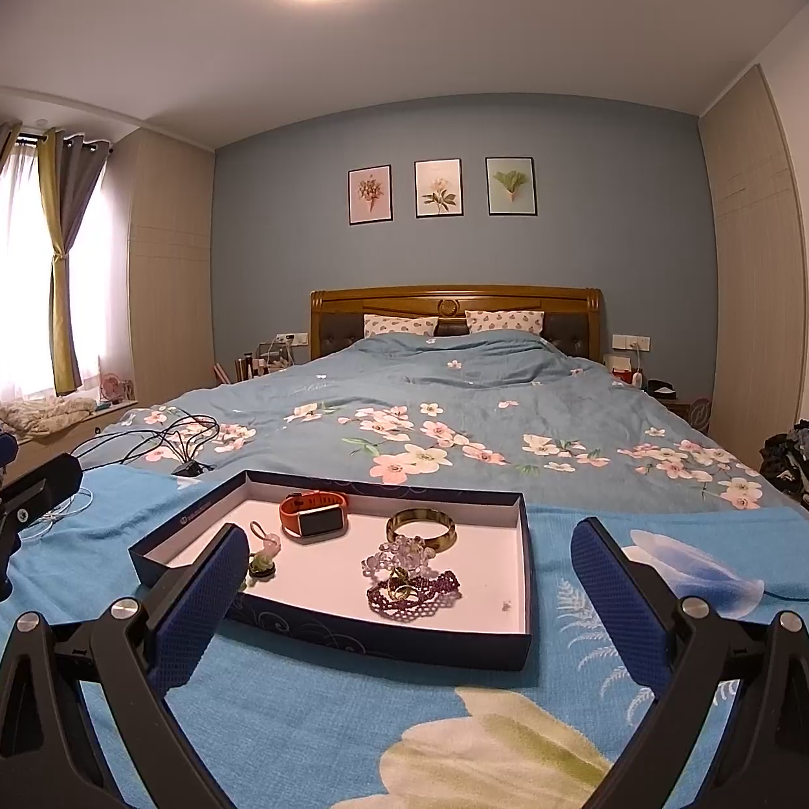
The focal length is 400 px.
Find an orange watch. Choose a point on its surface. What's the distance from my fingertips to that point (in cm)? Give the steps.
Where the fingertips would meet: at (411, 525), depth ≈ 12.9 cm
Orange watch: at (317, 512), depth ≈ 34.2 cm
Forward = object depth − fingertip depth = 34.2 − 12.9 = 21.3 cm
Right of the fingertips ≈ -8.2 cm
Down from the fingertips ≈ 4.9 cm
Distance = √(forward² + right² + down²) = √(21.3² + (-8.2)² + 4.9²) = 23.3 cm
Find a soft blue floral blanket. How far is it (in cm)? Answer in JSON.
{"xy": [288, 722], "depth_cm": 15.6}
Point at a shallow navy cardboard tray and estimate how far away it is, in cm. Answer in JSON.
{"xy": [472, 649], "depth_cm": 19.1}
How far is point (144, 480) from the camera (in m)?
0.445
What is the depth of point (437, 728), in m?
0.156
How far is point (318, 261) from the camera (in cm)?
247.7
